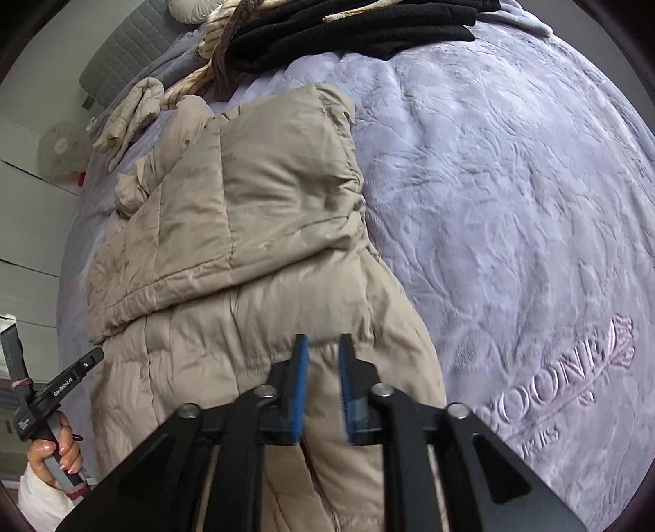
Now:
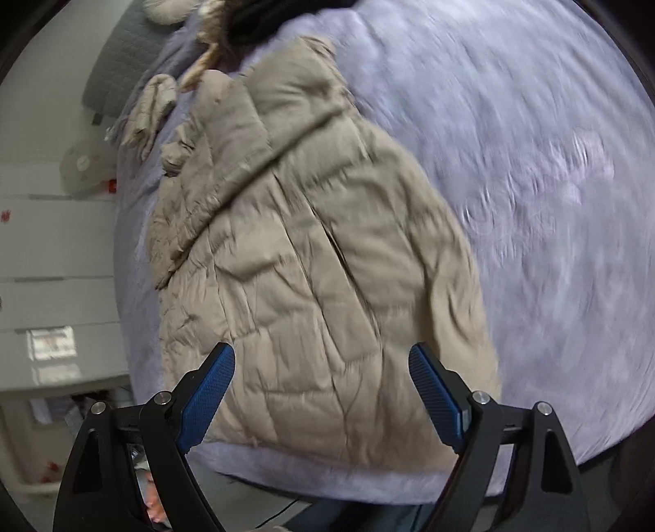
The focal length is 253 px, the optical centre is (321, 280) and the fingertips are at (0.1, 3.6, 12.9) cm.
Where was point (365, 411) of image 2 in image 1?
out of view
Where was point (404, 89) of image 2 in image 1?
[442, 218]
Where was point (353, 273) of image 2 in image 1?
[320, 476]
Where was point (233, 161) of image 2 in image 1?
[179, 261]
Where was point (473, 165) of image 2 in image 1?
[500, 365]
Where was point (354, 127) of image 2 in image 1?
[361, 277]
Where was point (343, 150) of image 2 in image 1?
[338, 317]
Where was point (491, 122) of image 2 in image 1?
[538, 301]
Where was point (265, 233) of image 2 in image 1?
[211, 378]
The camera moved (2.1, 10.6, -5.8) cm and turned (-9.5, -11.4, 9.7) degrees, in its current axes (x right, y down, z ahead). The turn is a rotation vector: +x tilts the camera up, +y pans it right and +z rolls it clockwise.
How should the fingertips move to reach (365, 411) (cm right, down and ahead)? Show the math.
Same point in image 1: out of view, so can't triangulate
Depth by eye ≈ 17.5 cm
Right of the camera ≈ 3.4 cm
Down from the camera ≈ 10.2 cm
From the fingertips = (right, down, depth) - fingertips = (3.4, 10.2, 17.5) - (0.1, 3.6, 12.9) = (3.3, 6.6, 4.6) cm
Between the fingers? no
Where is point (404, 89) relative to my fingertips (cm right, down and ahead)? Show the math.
Same point in image 1: (442, 218)
Lens distortion: too large to triangulate
Depth by eye ≈ 18.6 cm
Right of the camera ≈ 8.1 cm
Down from the camera ≈ -18.8 cm
From the fingertips = (right, down, depth) - fingertips = (8.1, -18.8, 18.6) - (0.1, 3.6, 12.9) = (8.0, -22.4, 5.7) cm
Between the fingers? no
